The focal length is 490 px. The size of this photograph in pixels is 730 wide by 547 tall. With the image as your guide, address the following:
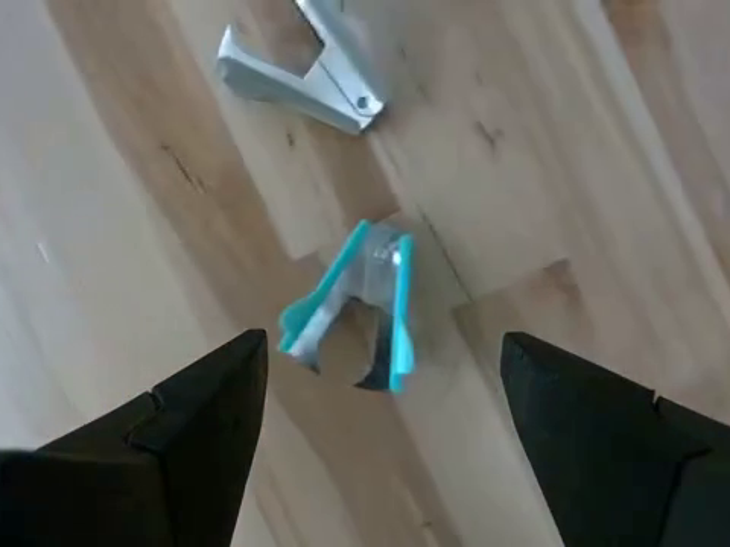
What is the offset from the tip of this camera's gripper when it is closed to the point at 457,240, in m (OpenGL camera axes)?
(0.027, 0.032, -0.068)

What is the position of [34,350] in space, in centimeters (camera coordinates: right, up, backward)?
(-13.6, -3.2, -19.5)

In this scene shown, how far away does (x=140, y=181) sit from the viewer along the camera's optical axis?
18.5 centimetres

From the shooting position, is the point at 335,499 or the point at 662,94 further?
the point at 335,499

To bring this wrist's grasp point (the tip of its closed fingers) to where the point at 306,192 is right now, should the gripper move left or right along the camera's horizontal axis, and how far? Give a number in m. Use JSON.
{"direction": "left", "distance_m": 0.027}

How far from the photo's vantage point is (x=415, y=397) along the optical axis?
18.4 cm

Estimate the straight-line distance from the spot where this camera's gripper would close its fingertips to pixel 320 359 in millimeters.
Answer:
80

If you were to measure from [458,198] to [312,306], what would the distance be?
64mm

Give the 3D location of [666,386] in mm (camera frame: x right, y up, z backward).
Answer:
(106, -40, -176)

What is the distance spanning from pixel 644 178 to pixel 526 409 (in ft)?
0.376

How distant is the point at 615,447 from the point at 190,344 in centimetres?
15.7

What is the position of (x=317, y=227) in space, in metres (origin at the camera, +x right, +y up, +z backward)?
(-0.018, 0.017, -0.181)

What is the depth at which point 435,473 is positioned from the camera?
0.185 meters

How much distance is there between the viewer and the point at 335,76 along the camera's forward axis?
16.1 cm

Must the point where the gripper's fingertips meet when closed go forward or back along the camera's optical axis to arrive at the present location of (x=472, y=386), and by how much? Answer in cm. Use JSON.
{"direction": "forward", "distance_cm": 7.2}

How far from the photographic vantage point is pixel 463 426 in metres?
0.183

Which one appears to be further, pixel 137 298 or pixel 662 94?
pixel 137 298

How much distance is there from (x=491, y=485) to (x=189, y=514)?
146 mm

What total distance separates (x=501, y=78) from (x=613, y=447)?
13.7 cm

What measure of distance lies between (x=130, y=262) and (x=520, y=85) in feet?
0.519

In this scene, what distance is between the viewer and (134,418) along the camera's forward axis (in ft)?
0.215

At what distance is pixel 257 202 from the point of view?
0.182 m

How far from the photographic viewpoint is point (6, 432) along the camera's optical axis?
199mm

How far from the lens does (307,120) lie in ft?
0.585
